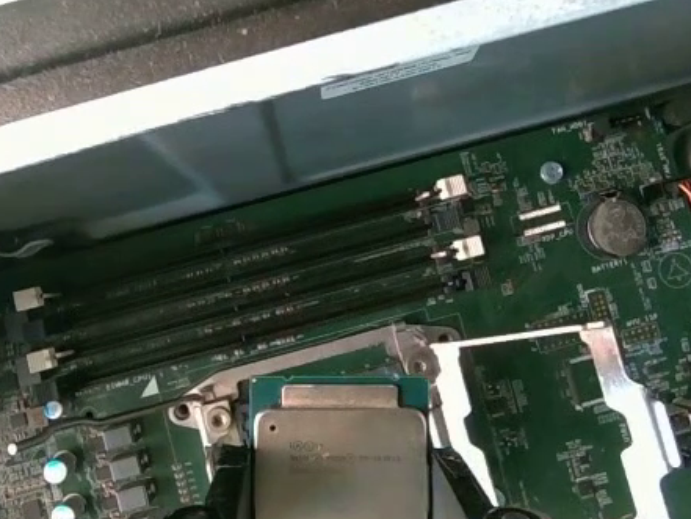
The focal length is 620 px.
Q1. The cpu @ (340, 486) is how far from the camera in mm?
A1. 147

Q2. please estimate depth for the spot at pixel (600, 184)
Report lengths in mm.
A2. 224

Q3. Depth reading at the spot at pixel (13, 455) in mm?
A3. 210

